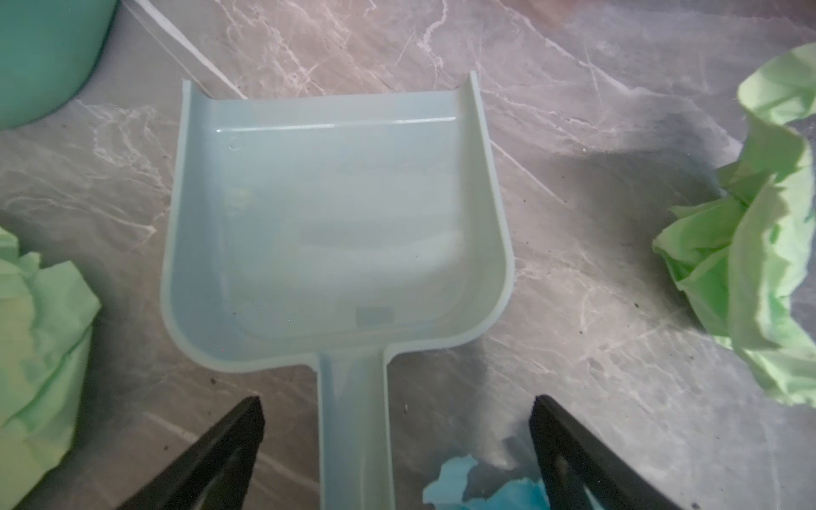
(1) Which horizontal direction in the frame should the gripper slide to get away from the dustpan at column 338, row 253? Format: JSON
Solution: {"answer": "right"}
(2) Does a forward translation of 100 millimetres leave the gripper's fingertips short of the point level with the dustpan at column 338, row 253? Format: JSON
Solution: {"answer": false}
